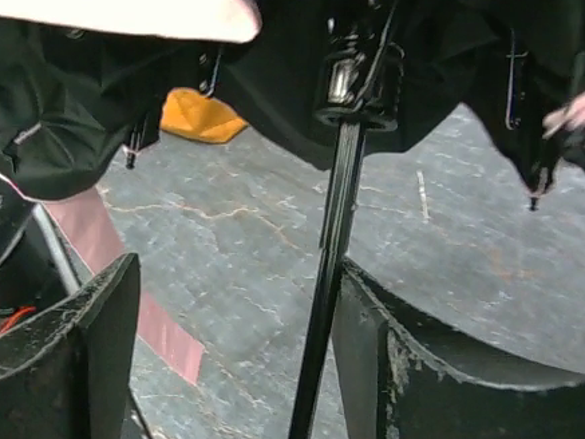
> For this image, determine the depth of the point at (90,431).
9.5 centimeters
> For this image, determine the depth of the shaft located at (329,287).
13.1 centimeters
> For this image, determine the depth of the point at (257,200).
52.6 centimeters
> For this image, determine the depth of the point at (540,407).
4.9 centimeters
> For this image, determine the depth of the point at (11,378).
6.6 centimeters
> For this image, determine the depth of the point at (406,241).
47.3 centimeters
